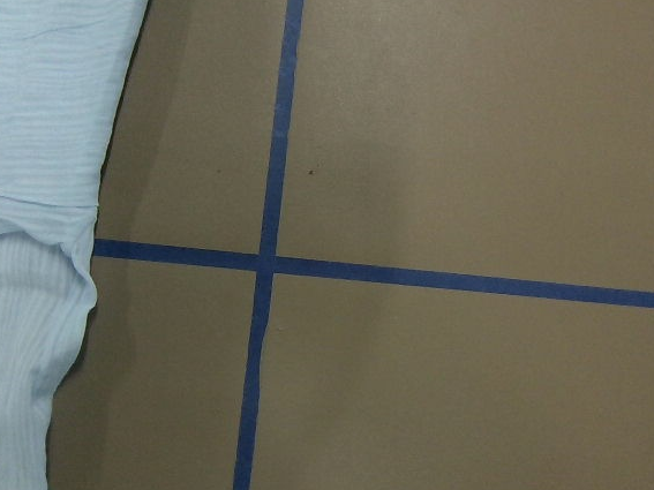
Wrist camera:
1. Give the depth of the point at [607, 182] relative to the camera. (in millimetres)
Around 336 millimeters.
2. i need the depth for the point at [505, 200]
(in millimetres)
Roughly 329 millimeters from the viewpoint.
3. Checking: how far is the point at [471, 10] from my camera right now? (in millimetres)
335 millimeters, roughly.
